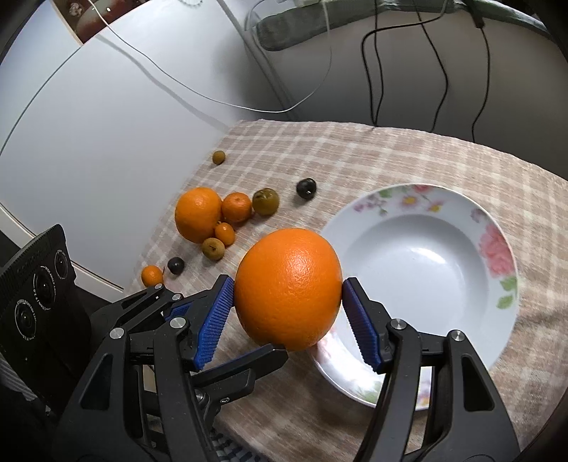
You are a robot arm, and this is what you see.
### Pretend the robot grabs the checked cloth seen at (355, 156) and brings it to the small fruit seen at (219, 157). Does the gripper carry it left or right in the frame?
left

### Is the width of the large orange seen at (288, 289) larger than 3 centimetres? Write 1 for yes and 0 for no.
1

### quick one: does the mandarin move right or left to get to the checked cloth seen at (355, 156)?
right

